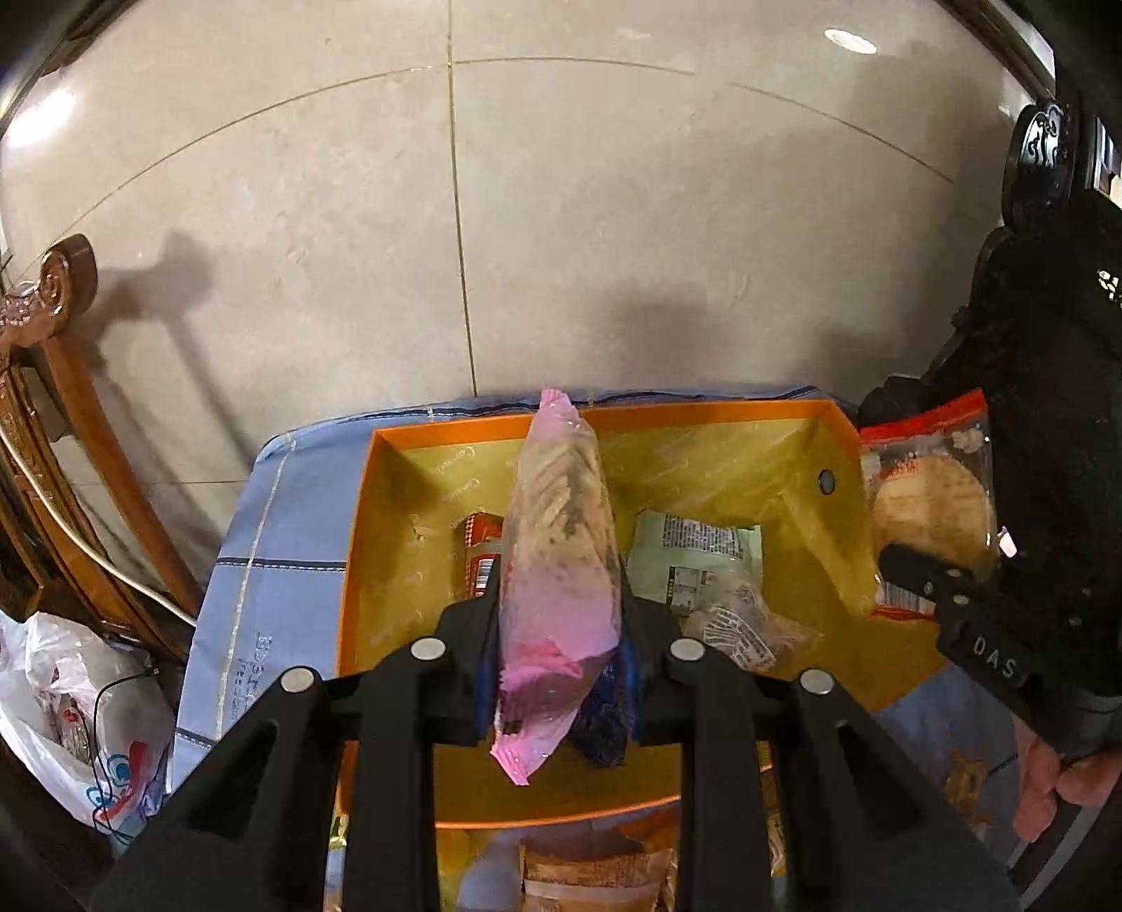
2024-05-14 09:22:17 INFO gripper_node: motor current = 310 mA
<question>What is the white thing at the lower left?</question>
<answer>It is a white plastic bag with red and blue printing.</answer>
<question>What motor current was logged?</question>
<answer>310 mA</answer>
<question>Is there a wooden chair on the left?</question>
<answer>Yes, part of one.</answer>
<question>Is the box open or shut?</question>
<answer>The box is open at the top.</answer>
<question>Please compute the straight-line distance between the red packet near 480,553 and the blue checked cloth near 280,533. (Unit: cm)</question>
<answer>about 19.0 cm</answer>
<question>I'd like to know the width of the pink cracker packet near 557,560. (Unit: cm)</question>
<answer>about 2.8 cm</answer>
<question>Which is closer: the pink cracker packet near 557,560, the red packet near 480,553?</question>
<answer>the pink cracker packet</answer>
